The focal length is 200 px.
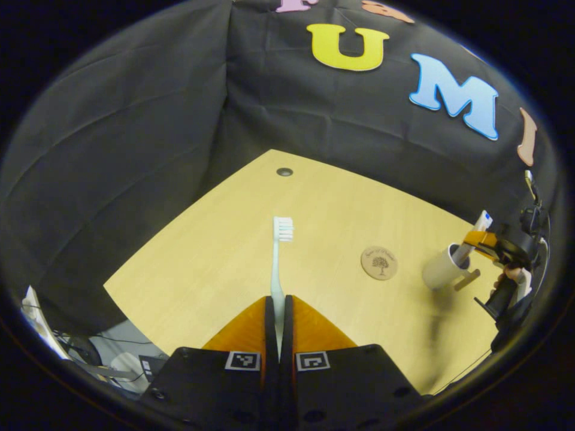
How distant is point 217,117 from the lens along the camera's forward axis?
0.90 m

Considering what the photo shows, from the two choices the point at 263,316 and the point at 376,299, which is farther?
the point at 376,299

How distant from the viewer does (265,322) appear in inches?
3.80

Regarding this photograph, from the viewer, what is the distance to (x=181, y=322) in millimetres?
269

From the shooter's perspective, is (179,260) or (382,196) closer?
(179,260)

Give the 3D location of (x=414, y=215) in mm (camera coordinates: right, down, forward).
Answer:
(458, 0, 571)

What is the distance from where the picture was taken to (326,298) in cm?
35.0

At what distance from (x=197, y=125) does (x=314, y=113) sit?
595 mm

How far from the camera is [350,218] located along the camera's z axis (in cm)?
53.1

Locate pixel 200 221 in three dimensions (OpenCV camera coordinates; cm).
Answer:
(-23.3, 1.9, 47.3)

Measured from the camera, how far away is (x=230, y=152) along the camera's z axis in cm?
107.2

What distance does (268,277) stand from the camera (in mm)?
376

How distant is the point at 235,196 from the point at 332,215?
11.68 inches

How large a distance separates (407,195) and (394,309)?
52.8 cm

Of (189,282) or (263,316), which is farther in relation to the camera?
(189,282)

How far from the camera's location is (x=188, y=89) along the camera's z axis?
2.046 ft

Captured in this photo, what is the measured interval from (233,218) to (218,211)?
0.189 feet

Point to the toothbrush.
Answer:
(275, 281)

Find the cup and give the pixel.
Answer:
[441, 269]
